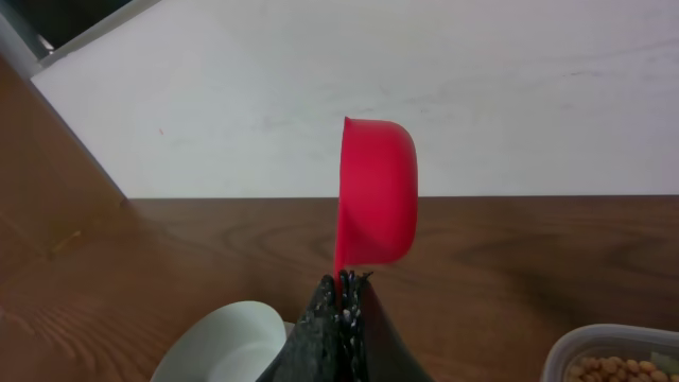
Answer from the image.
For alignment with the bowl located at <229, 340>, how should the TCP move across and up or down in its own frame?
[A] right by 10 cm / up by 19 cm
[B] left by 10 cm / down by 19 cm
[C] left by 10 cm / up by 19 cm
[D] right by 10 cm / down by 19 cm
B
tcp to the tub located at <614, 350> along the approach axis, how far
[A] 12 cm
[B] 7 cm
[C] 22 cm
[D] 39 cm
B
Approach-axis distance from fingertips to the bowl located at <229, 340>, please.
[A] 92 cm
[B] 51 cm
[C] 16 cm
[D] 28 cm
C
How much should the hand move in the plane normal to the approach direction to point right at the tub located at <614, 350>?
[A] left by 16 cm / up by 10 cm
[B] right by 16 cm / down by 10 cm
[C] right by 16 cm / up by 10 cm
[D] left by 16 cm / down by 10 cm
B
